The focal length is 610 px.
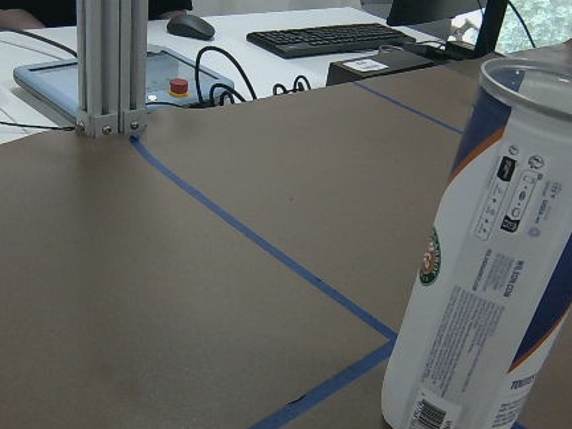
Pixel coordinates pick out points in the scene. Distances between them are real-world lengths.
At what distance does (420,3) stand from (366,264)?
2.640 ft

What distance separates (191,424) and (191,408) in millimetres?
12

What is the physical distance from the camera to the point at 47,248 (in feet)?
1.51

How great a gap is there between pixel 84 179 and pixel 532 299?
41.3 cm

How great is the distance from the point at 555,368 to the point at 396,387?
0.510 feet

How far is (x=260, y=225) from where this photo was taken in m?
0.54

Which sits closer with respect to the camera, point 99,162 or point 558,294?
point 558,294

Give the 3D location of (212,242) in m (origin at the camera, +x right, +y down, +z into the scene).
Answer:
(-0.060, 0.023, 0.502)

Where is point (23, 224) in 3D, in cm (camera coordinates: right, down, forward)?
(-20.8, 0.8, 48.4)

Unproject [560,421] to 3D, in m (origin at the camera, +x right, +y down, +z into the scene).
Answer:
(0.173, 0.131, 0.388)

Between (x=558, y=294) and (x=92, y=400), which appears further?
(x=92, y=400)

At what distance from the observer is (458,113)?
860 mm

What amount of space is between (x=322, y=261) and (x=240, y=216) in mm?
89

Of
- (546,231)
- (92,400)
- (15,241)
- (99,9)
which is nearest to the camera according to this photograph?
(546,231)

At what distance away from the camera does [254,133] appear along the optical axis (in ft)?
2.30

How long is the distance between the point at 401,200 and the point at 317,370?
0.27 meters

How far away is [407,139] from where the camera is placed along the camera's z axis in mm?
753

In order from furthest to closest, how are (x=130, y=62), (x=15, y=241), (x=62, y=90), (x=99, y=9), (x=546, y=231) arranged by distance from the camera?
(x=62, y=90) > (x=130, y=62) > (x=99, y=9) > (x=15, y=241) > (x=546, y=231)

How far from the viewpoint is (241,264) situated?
0.48 metres

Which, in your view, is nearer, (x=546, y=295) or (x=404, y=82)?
(x=546, y=295)

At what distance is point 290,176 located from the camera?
625 mm

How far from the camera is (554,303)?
28.0cm

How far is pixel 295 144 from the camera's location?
69.3cm
